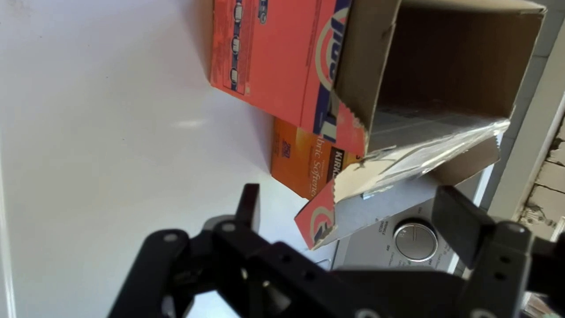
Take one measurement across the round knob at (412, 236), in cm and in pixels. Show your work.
True size ≈ 7.3 cm
Edge pixels: (399, 223), (432, 256)
Apparent size = √((432 - 399)² + (256 - 223)²) = 47 px
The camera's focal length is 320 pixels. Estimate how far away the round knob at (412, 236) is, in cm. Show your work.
Distance = focal length · true size / apparent size = 320 · 7.3 / 47 = 49.7 cm
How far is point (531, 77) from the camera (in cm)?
57.6
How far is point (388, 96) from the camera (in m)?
0.38
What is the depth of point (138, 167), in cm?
33.3
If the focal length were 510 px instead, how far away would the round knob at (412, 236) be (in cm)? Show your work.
Distance = focal length · true size / apparent size = 510 · 7.3 / 47 = 79.2 cm
